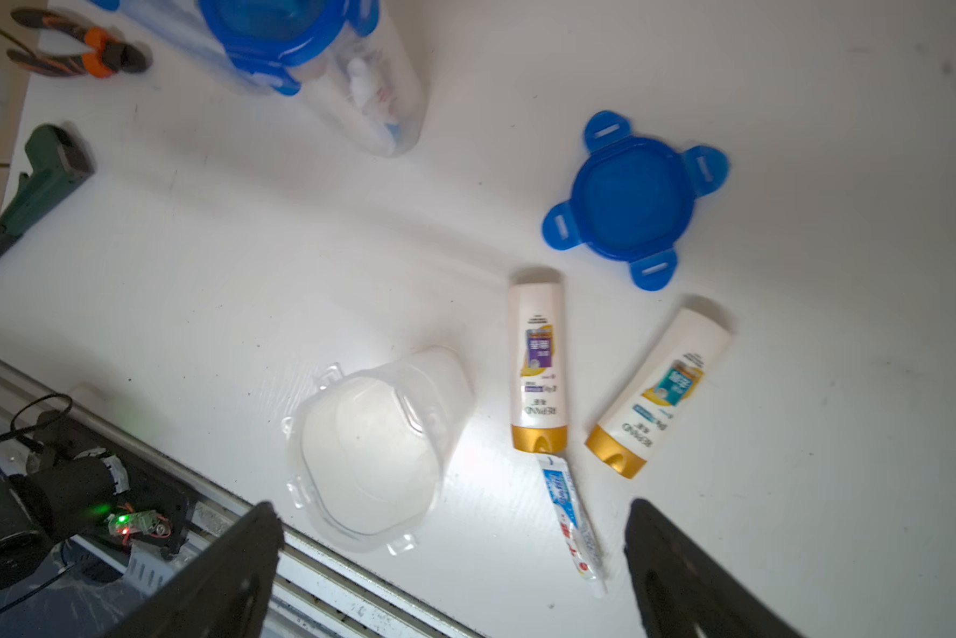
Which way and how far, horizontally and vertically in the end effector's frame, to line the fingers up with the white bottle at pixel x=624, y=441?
Right 12.6 centimeters; down 10.5 centimeters

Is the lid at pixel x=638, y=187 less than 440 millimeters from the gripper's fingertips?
Yes

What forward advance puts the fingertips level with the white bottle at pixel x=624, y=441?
13.6 centimeters

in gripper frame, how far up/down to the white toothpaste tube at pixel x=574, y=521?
Down 17.1 centimeters

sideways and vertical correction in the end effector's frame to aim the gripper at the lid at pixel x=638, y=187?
Right 14.0 centimeters; up 4.7 centimeters

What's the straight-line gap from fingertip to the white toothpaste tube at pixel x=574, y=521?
23.2 centimeters

